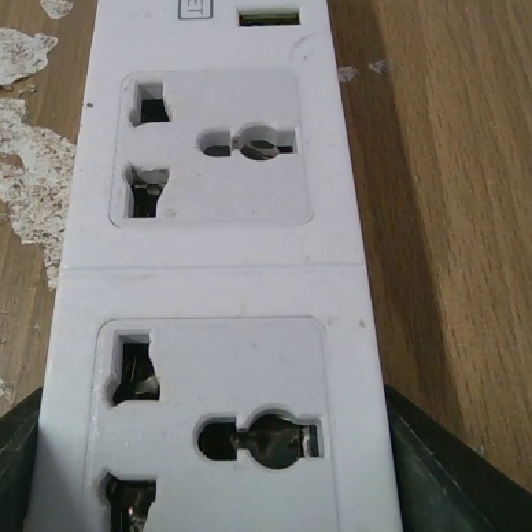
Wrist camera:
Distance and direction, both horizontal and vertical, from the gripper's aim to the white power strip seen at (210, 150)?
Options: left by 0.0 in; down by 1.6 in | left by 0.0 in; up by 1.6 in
left by 0.0 in; up by 1.6 in
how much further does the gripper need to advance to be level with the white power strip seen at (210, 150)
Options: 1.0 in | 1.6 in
1.0 in
